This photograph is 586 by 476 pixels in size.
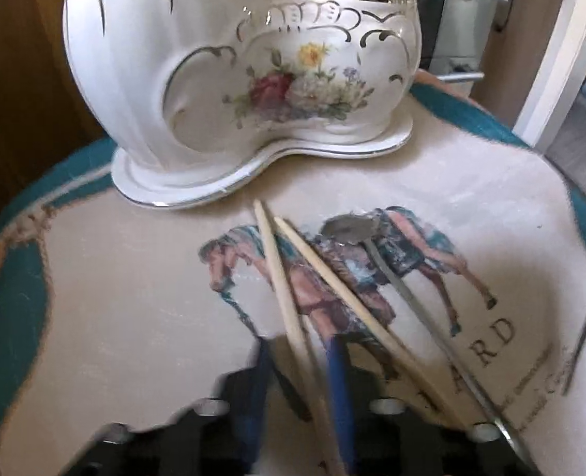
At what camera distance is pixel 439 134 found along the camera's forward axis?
21.2cm

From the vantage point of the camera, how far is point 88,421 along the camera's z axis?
4.00 inches

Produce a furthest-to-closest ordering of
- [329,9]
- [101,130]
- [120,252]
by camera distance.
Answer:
[101,130]
[120,252]
[329,9]

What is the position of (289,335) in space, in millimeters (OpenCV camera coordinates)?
(-1, 40, 129)

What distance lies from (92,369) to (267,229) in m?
0.110

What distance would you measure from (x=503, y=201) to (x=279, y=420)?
0.602ft

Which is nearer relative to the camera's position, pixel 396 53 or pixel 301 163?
pixel 396 53

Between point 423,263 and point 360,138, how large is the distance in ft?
0.244

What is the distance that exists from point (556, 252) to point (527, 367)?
0.084 m

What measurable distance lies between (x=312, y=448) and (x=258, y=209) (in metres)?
0.119

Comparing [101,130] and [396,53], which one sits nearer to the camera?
[396,53]

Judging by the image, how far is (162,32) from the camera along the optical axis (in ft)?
0.275

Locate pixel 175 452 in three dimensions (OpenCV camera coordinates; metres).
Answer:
(-0.027, 0.047, 0.056)

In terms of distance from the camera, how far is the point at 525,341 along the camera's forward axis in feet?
0.394

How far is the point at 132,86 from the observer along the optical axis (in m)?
0.096

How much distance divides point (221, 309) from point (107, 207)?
0.102 metres

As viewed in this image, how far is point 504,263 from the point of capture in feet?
0.482

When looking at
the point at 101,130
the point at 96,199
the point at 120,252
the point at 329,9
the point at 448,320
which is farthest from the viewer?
the point at 101,130

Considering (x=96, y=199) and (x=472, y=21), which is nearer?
(x=96, y=199)

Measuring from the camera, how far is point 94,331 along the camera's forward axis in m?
0.127

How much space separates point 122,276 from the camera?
0.145 m

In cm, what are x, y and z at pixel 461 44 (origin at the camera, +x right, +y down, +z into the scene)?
(35.1, -42.6, 52.2)

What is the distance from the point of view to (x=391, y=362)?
0.120 meters
